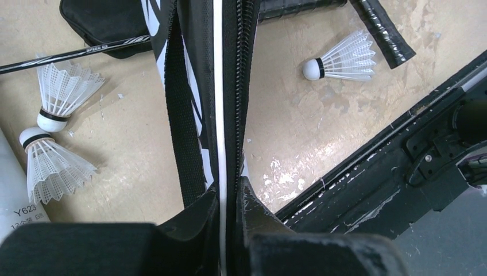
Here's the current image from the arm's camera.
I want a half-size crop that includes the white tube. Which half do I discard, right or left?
Right.
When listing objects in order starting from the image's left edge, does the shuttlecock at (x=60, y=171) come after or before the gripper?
Before.
